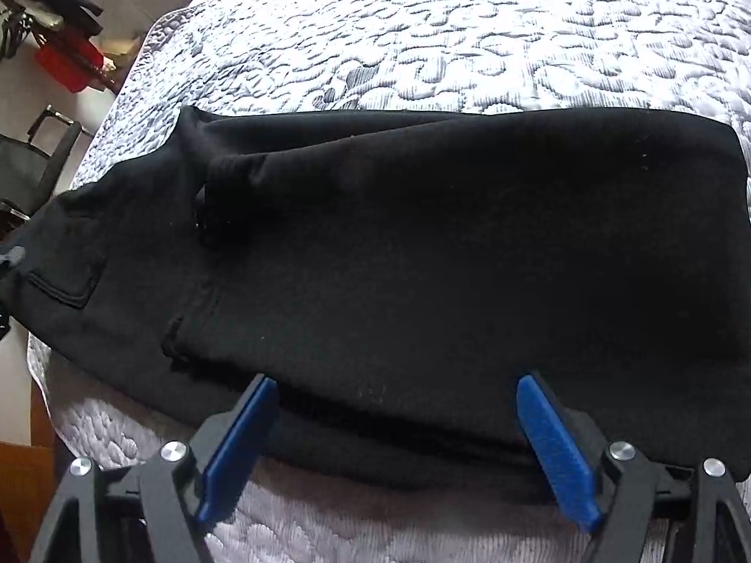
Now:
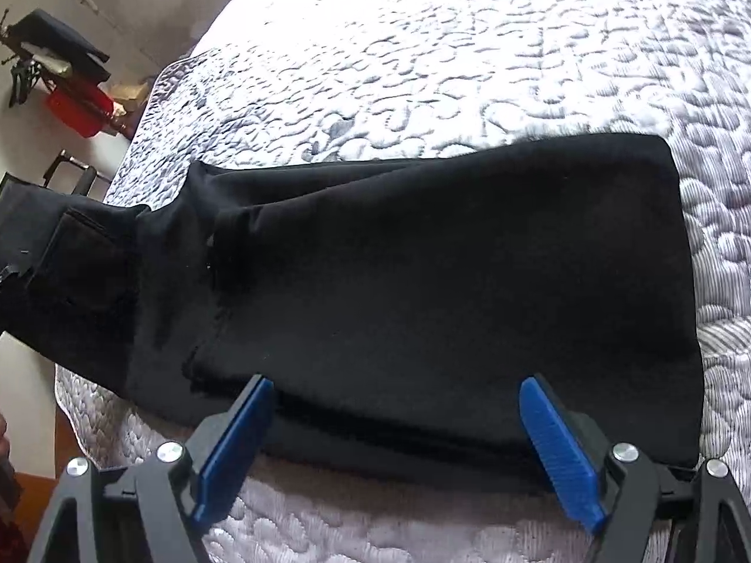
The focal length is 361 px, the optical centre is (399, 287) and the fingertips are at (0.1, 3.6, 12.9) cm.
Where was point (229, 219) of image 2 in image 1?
[226, 167]
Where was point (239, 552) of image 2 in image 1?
[230, 559]
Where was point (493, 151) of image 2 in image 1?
[549, 112]
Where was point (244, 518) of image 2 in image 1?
[236, 522]
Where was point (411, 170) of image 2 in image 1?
[452, 123]
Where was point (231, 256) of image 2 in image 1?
[226, 213]
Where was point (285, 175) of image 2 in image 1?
[296, 121]
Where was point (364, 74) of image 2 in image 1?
[389, 22]
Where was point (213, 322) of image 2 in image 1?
[200, 291]
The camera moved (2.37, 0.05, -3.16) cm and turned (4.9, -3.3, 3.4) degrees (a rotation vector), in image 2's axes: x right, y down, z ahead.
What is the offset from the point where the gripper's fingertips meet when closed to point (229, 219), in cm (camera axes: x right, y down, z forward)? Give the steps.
Same point in image 1: (226, 167)
Lens distortion: too large to triangulate
Estimated depth: about 21.2 cm
Right of the camera: about -11.0 cm
Down from the camera: about -4.4 cm
Offset = (right, down, depth) - fingertips = (-11.0, -4.4, 21.2) - (0.1, 3.6, 12.9) = (-11.1, -8.0, 8.3) cm
Between the fingers? no
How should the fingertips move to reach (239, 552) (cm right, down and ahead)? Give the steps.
Same point in image 1: (230, 559)
Lens distortion: too large to triangulate
Estimated depth: about 16.1 cm
Right of the camera: about -9.8 cm
Down from the camera: about 16.3 cm
Offset = (right, down, depth) - fingertips = (-9.8, 16.3, 16.1) - (0.1, 3.6, 12.9) = (-9.9, 12.7, 3.2) cm
Between the fingers? no
